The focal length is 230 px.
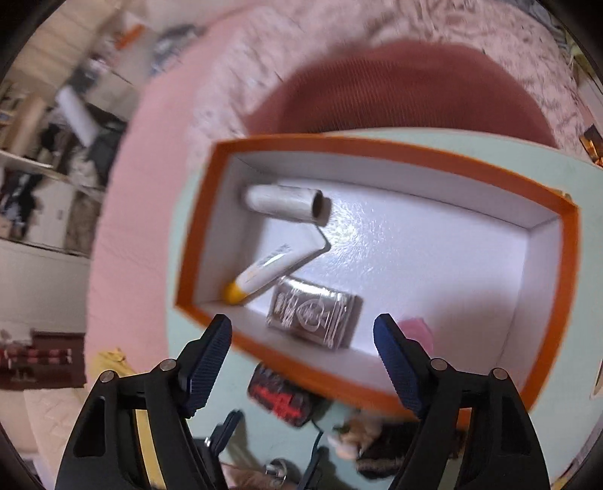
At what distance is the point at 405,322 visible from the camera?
0.467ft

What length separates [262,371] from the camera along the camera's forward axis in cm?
16.5

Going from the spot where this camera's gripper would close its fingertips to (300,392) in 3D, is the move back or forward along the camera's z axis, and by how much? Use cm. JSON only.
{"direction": "forward", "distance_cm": 2.3}

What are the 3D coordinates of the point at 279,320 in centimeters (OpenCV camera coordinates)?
(-1.7, 4.8, 16.7)

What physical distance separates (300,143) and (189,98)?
0.738 metres

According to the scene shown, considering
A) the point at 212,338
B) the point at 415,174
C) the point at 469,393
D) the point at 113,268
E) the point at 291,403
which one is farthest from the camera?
the point at 113,268

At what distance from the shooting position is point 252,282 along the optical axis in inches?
7.30

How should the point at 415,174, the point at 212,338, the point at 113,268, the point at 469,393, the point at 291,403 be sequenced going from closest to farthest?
the point at 469,393 → the point at 212,338 → the point at 415,174 → the point at 291,403 → the point at 113,268

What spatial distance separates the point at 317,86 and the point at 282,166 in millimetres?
83

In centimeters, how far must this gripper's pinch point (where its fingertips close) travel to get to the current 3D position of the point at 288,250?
6.8

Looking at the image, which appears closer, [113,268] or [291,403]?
[291,403]

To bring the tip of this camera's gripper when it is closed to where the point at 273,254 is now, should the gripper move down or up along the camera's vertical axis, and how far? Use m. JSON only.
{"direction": "up", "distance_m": 0.037}

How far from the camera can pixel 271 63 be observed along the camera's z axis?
0.418 meters

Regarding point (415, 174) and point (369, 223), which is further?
point (369, 223)

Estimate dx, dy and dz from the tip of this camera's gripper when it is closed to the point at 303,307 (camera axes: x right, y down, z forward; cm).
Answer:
(-0.1, 0.0, 3.3)

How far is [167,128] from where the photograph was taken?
581 mm

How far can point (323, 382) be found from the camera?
0.108 meters

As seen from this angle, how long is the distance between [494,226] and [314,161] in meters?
0.139

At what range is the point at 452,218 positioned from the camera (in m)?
0.137

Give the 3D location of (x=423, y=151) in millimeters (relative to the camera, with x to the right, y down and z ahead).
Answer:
(61, -52, 96)

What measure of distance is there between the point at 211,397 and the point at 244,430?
50 mm

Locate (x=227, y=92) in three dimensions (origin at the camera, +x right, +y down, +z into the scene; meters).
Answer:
(-0.188, -0.409, 0.452)

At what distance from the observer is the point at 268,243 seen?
0.630 feet

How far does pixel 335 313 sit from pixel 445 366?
94 mm

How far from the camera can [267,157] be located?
158mm

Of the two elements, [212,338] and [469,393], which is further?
[212,338]

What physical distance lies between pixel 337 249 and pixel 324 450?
0.183m
